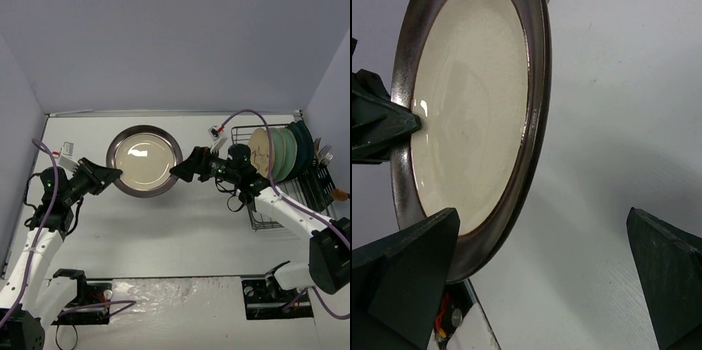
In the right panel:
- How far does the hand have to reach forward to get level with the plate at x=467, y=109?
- About 3.1in, forward only.
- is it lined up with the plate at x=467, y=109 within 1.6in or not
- no
